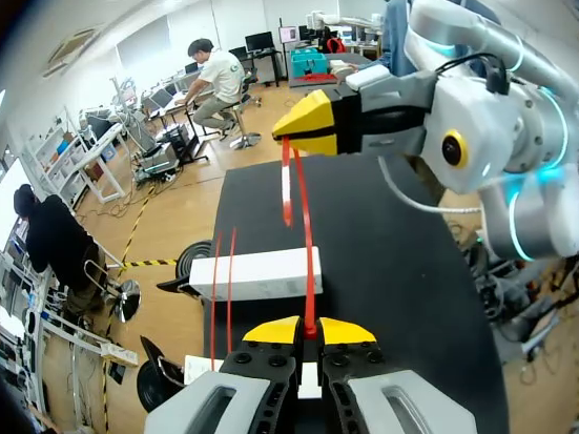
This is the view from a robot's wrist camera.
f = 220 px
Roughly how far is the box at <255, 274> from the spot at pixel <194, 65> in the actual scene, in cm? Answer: 518.2
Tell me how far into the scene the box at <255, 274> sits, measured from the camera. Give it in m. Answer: 0.418
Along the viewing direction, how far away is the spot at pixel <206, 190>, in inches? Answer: 82.1
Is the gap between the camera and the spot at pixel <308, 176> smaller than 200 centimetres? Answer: yes
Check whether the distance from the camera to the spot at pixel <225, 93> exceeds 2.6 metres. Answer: no
